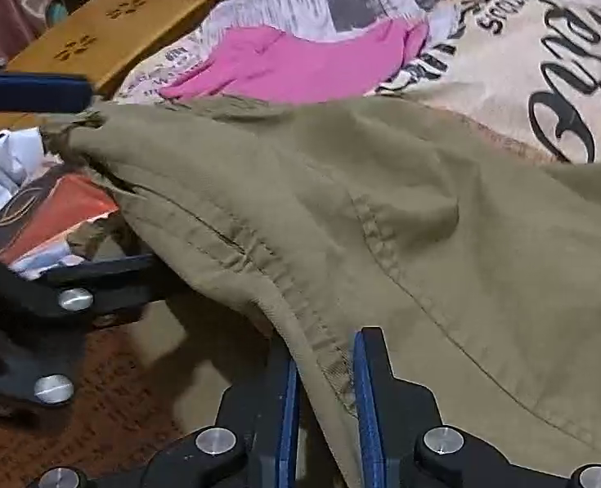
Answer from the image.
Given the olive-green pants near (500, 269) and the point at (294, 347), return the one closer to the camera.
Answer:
Out of the olive-green pants near (500, 269) and the point at (294, 347), closest to the camera is the point at (294, 347).
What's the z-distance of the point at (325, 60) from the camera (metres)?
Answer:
As far as I can tell, the point at (325, 60) is 0.492 m from the camera.
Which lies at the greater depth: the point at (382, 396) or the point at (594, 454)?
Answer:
Between the point at (594, 454) and the point at (382, 396), the one that lies farther from the camera is the point at (594, 454).
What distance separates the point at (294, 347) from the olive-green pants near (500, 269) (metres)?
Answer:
The point at (294, 347) and the olive-green pants near (500, 269) are 0.123 m apart.
